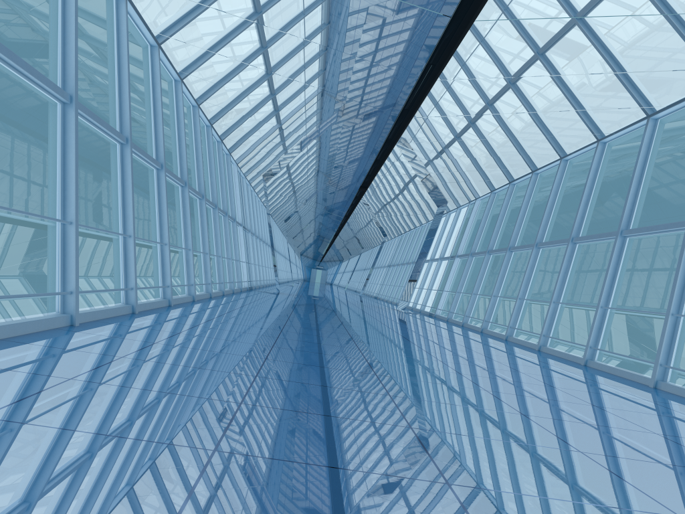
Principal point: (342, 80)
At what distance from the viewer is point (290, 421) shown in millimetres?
3083

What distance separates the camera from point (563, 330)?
28.3m

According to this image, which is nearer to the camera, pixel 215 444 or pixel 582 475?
pixel 215 444

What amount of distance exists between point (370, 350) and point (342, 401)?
3456mm

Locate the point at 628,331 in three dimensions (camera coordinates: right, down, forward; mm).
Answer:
(15167, 13316, 30037)

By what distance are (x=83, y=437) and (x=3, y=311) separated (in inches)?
1213

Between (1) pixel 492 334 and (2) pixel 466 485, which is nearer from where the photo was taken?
(2) pixel 466 485

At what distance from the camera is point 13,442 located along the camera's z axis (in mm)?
2175

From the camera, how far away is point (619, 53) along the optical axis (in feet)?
24.2

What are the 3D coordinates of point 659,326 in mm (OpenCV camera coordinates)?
(17412, 13544, 31133)

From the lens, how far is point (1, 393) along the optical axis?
2.81 meters

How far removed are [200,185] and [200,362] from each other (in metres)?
9.68

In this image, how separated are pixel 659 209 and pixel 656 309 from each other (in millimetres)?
6191

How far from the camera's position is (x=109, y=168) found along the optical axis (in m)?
26.9

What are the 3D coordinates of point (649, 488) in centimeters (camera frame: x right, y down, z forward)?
(152, 201, 279)

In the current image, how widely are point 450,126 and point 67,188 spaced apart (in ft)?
22.3

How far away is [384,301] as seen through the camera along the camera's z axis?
33.1 metres

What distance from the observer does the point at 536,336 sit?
28.0 metres

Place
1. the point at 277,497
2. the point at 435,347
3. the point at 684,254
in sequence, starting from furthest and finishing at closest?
the point at 435,347 > the point at 684,254 > the point at 277,497

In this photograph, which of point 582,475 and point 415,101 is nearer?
point 582,475

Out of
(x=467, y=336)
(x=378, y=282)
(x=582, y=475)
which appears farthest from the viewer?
(x=378, y=282)

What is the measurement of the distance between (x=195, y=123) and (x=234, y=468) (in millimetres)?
12571

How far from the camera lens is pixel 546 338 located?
37.0 feet
